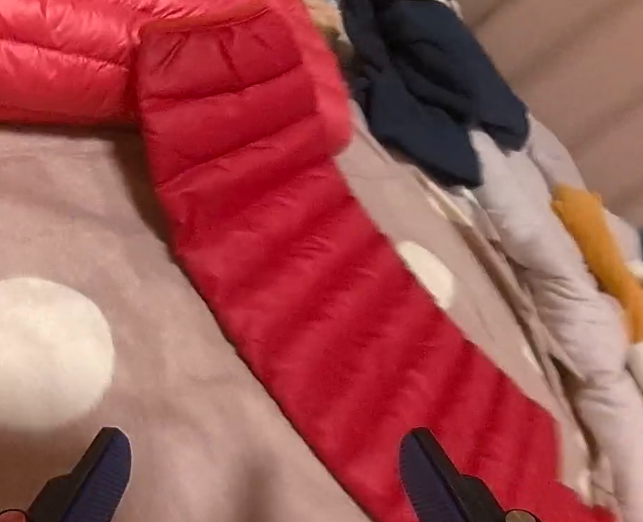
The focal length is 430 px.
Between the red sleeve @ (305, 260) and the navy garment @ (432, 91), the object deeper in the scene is the navy garment.
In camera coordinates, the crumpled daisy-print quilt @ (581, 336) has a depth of 46.2 cm.
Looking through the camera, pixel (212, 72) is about 19.7 cm away.
